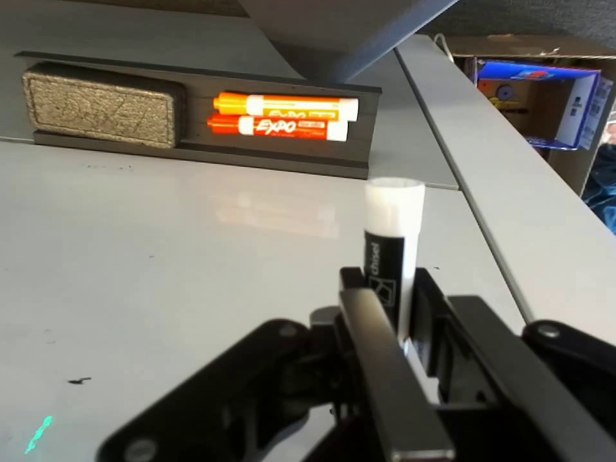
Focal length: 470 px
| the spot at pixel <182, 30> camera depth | 100.8 centimeters |
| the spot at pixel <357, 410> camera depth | 9.4 centimeters |
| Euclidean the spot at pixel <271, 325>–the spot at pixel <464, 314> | 5.4 centimeters |
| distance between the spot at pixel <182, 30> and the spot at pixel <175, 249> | 84.6 centimeters |
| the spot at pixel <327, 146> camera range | 42.4 centimeters |
